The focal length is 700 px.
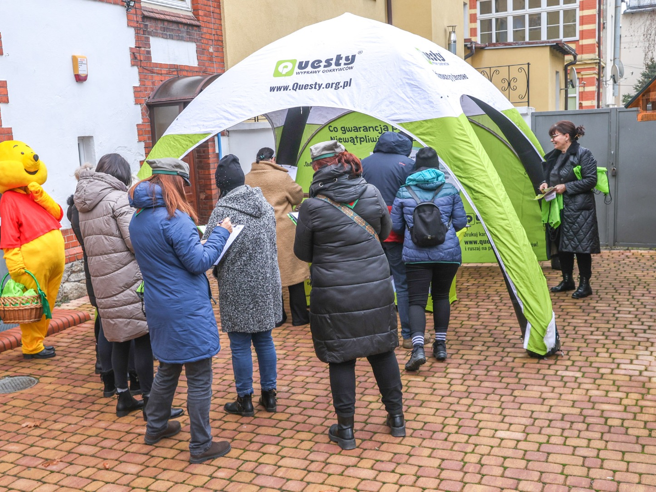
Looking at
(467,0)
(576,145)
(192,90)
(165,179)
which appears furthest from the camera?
(467,0)

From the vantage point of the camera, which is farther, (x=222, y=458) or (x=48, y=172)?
(x=48, y=172)

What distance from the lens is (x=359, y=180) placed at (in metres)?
4.38

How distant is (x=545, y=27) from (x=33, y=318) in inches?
1154

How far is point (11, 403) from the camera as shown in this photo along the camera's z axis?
17.9 ft

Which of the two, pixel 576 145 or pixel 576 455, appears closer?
pixel 576 455

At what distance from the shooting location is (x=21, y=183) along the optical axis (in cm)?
621

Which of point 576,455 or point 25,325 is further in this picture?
point 25,325

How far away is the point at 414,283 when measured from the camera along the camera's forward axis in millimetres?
5735

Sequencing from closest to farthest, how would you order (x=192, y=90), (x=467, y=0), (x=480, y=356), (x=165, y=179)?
(x=165, y=179) → (x=480, y=356) → (x=192, y=90) → (x=467, y=0)

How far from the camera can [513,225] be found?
591cm

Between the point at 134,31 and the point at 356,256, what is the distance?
6.48m

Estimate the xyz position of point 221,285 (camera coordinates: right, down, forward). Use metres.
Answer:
(-0.73, 0.27, 4.79)

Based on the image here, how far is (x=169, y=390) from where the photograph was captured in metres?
4.35

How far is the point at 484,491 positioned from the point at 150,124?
7.41 metres

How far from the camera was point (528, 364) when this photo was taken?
5.80 meters

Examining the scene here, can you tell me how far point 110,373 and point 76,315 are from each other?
2.42m

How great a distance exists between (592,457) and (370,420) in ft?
4.72

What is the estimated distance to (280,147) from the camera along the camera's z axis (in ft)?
29.5

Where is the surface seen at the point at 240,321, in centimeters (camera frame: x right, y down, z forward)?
(-60, 52, 475)

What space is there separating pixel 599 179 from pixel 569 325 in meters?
1.90

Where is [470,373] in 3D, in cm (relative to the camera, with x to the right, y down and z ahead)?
(116, 103, 565)

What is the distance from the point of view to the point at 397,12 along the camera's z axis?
19.5 m
